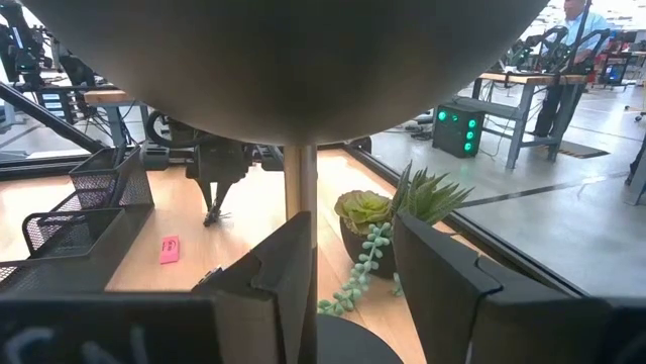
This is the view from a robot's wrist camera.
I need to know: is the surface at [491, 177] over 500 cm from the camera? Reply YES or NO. NO
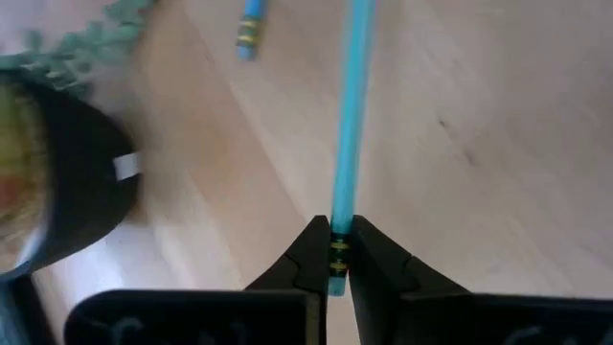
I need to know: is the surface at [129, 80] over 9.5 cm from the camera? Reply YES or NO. YES
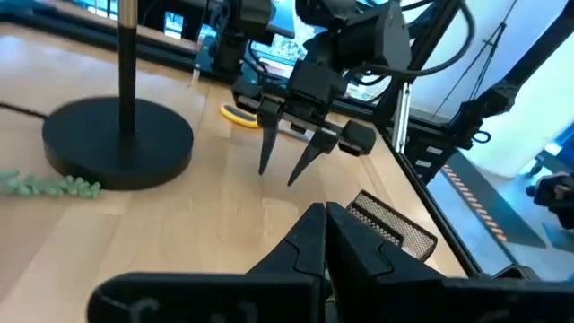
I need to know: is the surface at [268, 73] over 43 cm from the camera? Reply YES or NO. YES
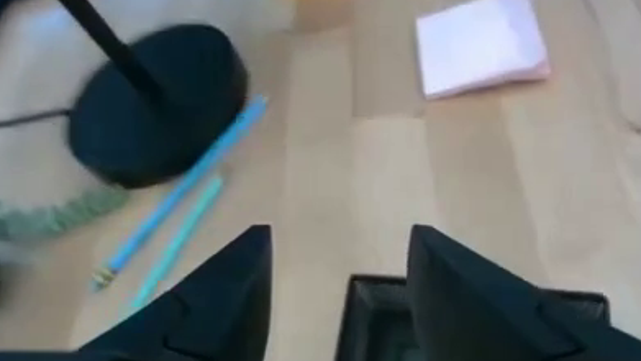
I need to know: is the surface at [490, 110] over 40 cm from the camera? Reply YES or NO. NO
